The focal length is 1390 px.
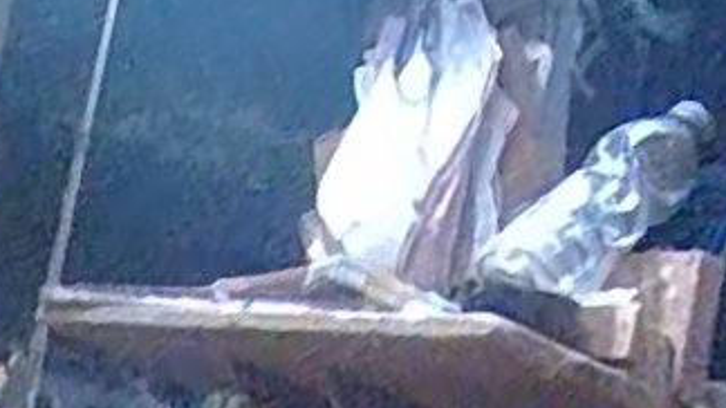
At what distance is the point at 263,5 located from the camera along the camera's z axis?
1.42 metres

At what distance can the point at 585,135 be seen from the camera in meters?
1.16

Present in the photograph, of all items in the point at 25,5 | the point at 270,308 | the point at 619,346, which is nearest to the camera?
the point at 619,346

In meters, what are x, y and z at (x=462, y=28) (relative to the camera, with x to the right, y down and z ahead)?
(0.077, -0.136, 1.079)

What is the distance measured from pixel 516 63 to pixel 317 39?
0.32 m

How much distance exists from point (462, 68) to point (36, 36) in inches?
33.26

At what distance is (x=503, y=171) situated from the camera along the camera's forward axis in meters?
1.01

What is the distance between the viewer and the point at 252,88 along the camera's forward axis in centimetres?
141.1

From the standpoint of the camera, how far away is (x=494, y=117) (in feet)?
3.36

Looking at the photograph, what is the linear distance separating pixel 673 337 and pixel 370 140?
0.37 meters

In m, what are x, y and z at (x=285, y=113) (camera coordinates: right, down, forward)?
(-0.074, -0.087, 1.330)

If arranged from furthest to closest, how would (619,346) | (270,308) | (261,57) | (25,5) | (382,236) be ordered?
1. (25,5)
2. (261,57)
3. (382,236)
4. (270,308)
5. (619,346)

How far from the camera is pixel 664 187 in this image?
0.97 metres

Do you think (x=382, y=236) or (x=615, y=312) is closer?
(x=615, y=312)

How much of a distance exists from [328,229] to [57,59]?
68.8cm

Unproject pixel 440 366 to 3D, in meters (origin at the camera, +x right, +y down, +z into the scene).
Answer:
(0.061, 0.128, 1.112)

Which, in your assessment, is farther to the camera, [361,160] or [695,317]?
[361,160]

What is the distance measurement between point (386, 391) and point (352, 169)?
18.4cm

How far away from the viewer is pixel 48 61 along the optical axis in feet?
5.65

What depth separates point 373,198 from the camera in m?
1.12

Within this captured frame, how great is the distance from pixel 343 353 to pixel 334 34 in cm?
30.6

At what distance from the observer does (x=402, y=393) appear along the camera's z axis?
3.717 feet

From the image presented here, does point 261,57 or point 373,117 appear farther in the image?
point 261,57
